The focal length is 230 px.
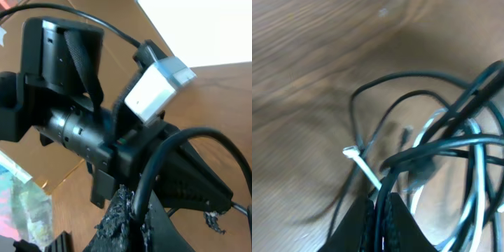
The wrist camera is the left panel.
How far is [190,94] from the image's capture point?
791 mm

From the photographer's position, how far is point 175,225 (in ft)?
1.39

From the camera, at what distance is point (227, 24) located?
656 mm

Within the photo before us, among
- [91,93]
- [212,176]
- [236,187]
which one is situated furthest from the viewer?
[236,187]

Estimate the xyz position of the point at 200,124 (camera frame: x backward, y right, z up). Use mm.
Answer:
(-613, 202, 5)

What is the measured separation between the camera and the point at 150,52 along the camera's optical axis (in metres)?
0.16

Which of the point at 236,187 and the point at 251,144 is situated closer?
the point at 236,187

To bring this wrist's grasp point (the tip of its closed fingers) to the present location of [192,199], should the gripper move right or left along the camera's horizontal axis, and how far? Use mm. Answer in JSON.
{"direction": "right", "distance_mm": 54}

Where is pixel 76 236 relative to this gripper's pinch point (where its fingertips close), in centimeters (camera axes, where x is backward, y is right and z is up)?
(-50.9, -13.2, -26.1)

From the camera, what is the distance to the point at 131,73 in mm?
973

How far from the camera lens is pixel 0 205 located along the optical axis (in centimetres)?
92.4

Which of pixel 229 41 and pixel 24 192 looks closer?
pixel 229 41

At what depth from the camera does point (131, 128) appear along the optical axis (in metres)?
0.20

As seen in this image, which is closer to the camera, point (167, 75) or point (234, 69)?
point (167, 75)

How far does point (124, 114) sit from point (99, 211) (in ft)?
1.64

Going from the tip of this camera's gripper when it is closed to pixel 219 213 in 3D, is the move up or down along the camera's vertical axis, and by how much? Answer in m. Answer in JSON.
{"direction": "down", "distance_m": 0.037}

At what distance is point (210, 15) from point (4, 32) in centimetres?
70.5

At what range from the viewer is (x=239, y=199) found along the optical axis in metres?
0.38

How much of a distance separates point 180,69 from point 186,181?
0.09 meters

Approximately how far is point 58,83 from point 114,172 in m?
0.10

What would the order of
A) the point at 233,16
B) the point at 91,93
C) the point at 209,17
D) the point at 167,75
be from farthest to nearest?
the point at 209,17
the point at 233,16
the point at 91,93
the point at 167,75

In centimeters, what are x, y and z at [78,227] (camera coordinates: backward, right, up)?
(-63.1, -13.3, -28.3)

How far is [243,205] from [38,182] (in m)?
0.81

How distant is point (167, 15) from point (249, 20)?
0.34 m

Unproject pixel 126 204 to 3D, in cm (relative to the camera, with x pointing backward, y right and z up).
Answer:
(-7.8, 0.0, -2.7)

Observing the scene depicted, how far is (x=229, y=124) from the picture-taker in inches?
21.02

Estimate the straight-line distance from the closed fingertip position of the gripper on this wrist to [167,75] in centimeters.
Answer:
9.0
